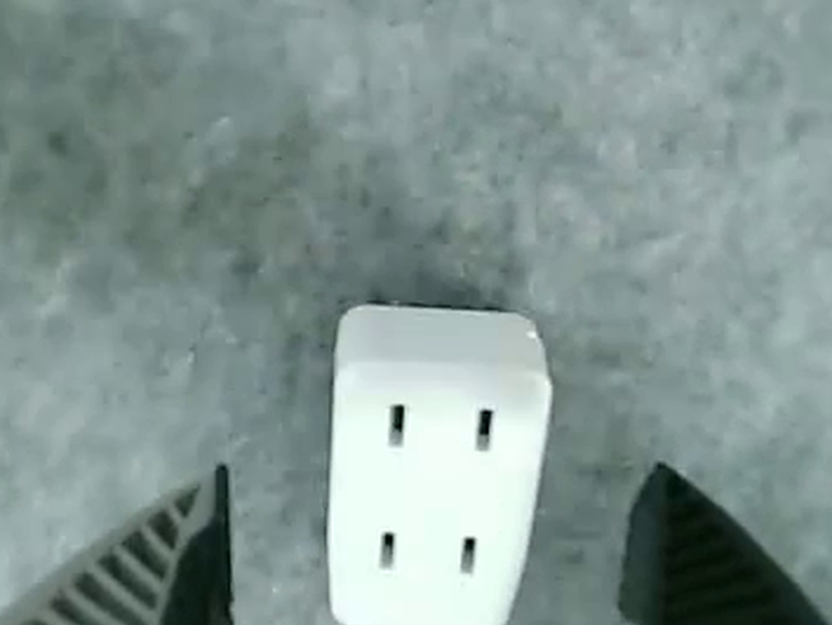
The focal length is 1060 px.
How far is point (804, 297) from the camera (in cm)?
15.9
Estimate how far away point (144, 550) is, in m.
0.109
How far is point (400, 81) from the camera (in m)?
0.151
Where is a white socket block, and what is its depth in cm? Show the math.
Pixel: (438, 468)
Edges: (330, 472), (536, 485)
Size in pixels = √((536 - 330)² + (485 - 472)²) = 206 px
Actual size ≈ 2.9 cm
Depth = focal length · actual size / size in pixels = 1060 · 2.9 / 206 = 14.9 cm
